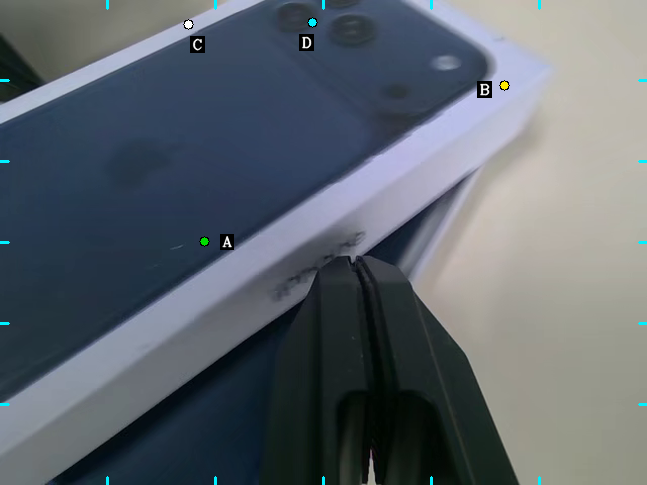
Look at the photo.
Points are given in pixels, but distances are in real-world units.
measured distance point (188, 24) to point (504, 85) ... 0.09 m
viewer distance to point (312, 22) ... 0.12 m
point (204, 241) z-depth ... 0.09 m
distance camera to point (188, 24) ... 0.12 m
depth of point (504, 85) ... 0.11 m
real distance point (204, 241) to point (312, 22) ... 0.08 m
